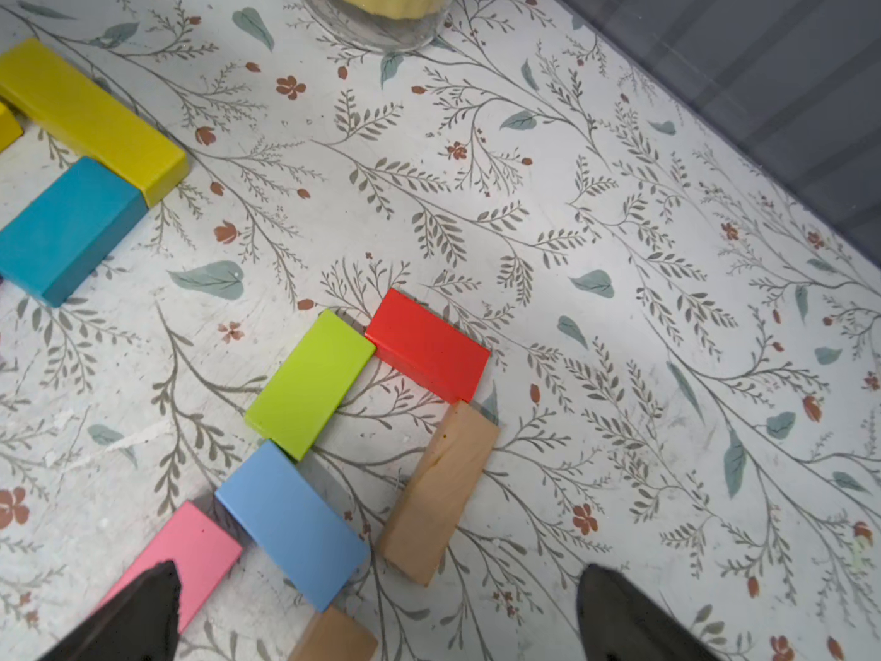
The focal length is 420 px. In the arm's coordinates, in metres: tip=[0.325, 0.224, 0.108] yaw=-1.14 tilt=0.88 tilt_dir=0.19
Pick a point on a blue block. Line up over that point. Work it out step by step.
Blue block: at (73, 224)
Spot straight below the gripper: (330, 564)
Offset right in the image ~ -0.119 m
Offset up in the image ~ 0.125 m
Image right, in the arm's axes = (cos(yaw), sin(yaw)) = (cos(-1.14), sin(-1.14)) = (0.418, -0.909)
Image up, in the arm's axes = (-sin(yaw), cos(yaw)) = (0.909, 0.418)
Move = offset right * image right + offset up * image up = -0.119 * (0.418, -0.909) + 0.125 * (0.909, 0.418) = (0.064, 0.160) m
Target = tip + move = (0.325, 0.224) + (0.064, 0.160) = (0.389, 0.384) m
Distance to move = sqrt(0.064**2 + 0.160**2) = 0.172 m
Lined up before the move (within 0.02 m)? 0.172 >= 0.02, so no
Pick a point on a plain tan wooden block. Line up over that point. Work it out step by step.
Plain tan wooden block: at (426, 513)
Spot straight below the gripper: (330, 564)
Offset right in the image ~ 0.041 m
Offset up in the image ~ 0.019 m
Image right, in the arm's axes = (cos(yaw), sin(yaw)) = (cos(-1.14), sin(-1.14)) = (0.418, -0.909)
Image up, in the arm's axes = (-sin(yaw), cos(yaw)) = (0.909, 0.418)
Move = offset right * image right + offset up * image up = 0.041 * (0.418, -0.909) + 0.019 * (0.909, 0.418) = (0.034, -0.029) m
Target = tip + move = (0.325, 0.224) + (0.034, -0.029) = (0.359, 0.195) m
Distance to move = sqrt(0.034**2 + (-0.029)**2) = 0.045 m
Lined up before the move (within 0.02 m)? 0.045 >= 0.02, so no
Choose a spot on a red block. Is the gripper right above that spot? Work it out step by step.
Red block: at (422, 345)
Spot straight below the gripper: (330, 564)
Offset right in the image ~ 0.040 m
Offset up in the image ~ 0.091 m
Image right, in the arm's axes = (cos(yaw), sin(yaw)) = (cos(-1.14), sin(-1.14)) = (0.418, -0.909)
Image up, in the arm's axes = (-sin(yaw), cos(yaw)) = (0.909, 0.418)
Move = offset right * image right + offset up * image up = 0.040 * (0.418, -0.909) + 0.091 * (0.909, 0.418) = (0.099, 0.002) m
Target = tip + move = (0.325, 0.224) + (0.099, 0.002) = (0.424, 0.226) m
Distance to move = sqrt(0.099**2 + 0.002**2) = 0.099 m
Lined up (within 0.02 m)? 0.099 >= 0.02, so no
